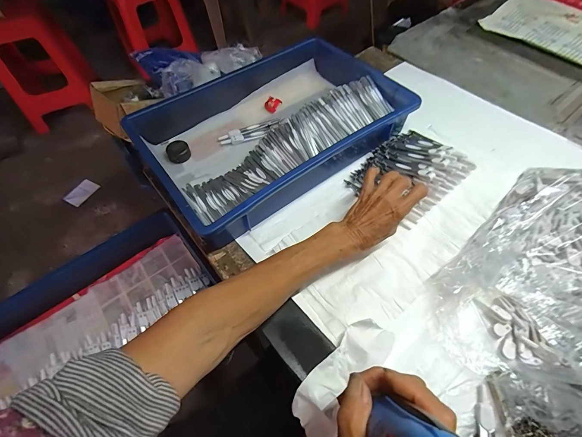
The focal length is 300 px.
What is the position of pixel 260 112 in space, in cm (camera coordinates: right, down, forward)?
(-6.1, -21.2, 60.9)

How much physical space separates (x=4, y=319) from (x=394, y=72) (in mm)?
901

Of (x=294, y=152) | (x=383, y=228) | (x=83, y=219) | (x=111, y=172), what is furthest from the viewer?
(x=111, y=172)

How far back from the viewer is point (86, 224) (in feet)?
4.70

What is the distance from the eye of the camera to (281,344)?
365 millimetres

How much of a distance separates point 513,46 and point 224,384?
0.98 metres

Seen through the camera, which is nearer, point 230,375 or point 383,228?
point 383,228

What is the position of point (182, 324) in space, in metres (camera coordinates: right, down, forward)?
(-0.091, 0.089, 0.254)

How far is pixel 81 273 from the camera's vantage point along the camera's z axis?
1.910ft

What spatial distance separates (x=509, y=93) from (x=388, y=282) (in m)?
0.53

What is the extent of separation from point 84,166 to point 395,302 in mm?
1956

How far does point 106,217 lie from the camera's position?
1.43m

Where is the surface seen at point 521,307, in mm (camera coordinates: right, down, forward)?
(278, 107, 366)

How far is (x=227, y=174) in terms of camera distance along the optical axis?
51.6 cm

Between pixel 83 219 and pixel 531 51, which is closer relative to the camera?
pixel 531 51

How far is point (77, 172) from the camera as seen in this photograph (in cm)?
179.4

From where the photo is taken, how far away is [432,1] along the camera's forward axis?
1250 millimetres

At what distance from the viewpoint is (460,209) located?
460 mm

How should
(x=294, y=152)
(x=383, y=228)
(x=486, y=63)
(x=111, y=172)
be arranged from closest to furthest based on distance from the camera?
(x=383, y=228) < (x=294, y=152) < (x=486, y=63) < (x=111, y=172)

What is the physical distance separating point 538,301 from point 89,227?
5.433 ft

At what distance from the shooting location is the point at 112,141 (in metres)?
1.68

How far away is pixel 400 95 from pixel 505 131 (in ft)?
0.70
